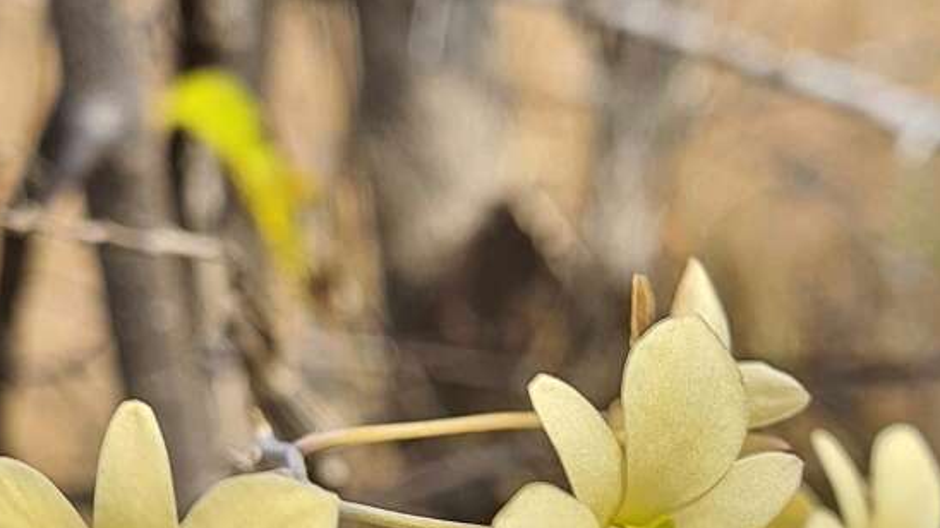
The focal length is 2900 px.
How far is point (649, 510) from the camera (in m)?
0.249
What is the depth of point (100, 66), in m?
0.352
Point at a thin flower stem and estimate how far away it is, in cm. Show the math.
Location: (419, 431)
Edge pixels: (295, 444), (534, 417)
Apparent span = √((534 − 295)² + (444 − 417)²) = 241 px
True span ≈ 2.0 cm
Distance = focal length × true span ÷ apparent span = 2900 × 2.0 ÷ 241 = 24.1 cm
